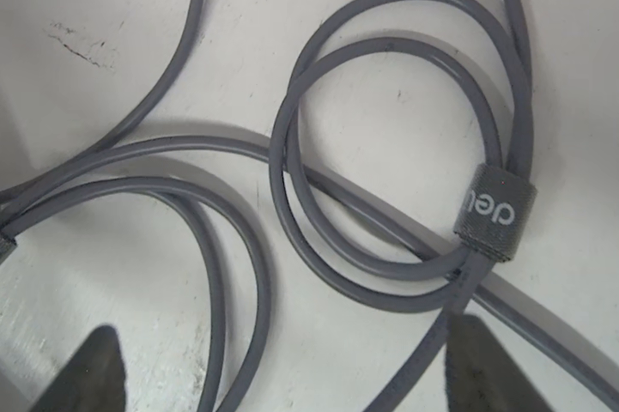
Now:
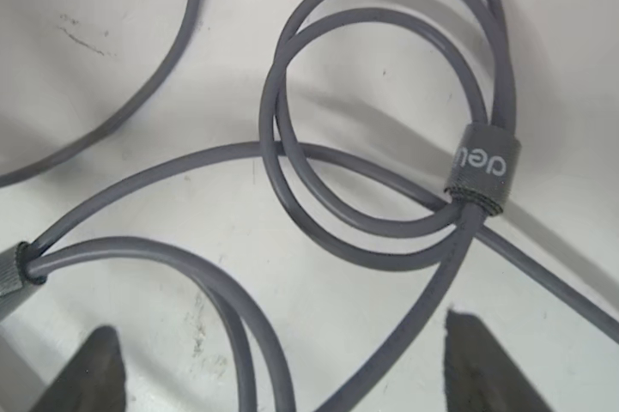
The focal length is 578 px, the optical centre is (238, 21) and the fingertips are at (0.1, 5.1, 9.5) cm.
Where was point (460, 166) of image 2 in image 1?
[467, 210]
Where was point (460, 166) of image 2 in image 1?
[467, 210]
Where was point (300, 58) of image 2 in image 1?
[315, 88]
